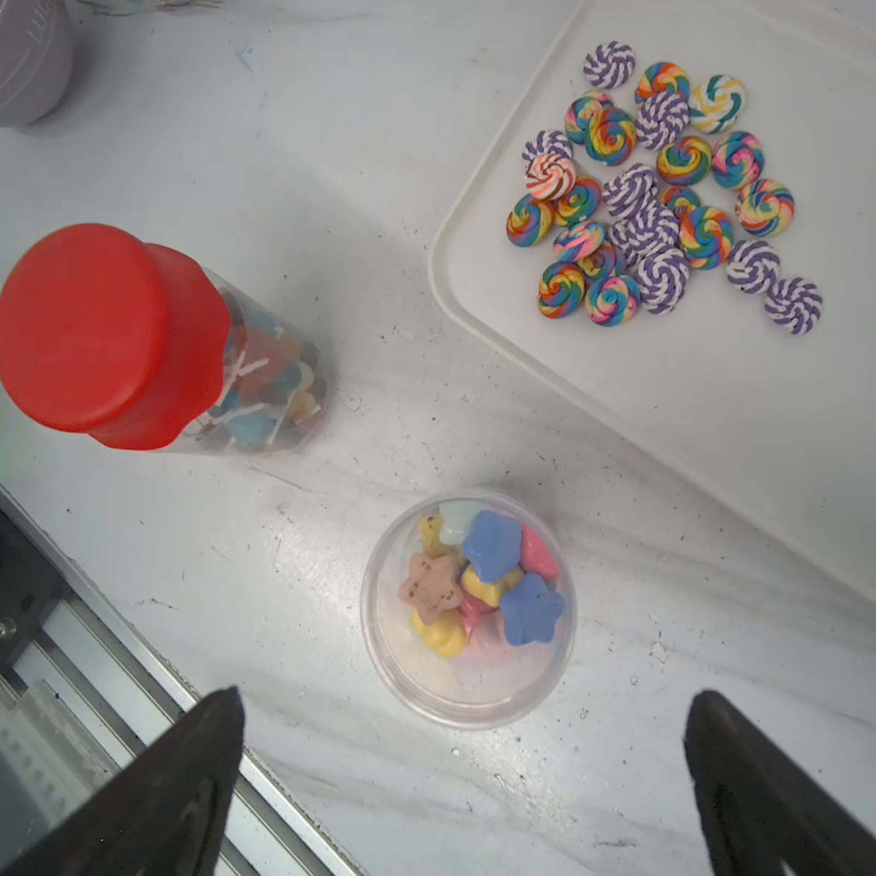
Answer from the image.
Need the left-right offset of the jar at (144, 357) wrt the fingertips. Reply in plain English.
The left-right offset of the jar at (144, 357) with respect to the end effector is 103mm left.
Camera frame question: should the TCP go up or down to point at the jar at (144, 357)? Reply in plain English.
Seen from the hand camera, aiming at the jar at (144, 357) calls for a shift up.
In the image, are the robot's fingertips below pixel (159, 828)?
No.
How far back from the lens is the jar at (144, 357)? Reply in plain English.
In this image, the depth of the jar at (144, 357) is roughly 156mm.
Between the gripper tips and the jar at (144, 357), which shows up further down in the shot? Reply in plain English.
The gripper tips are further down in the shot.
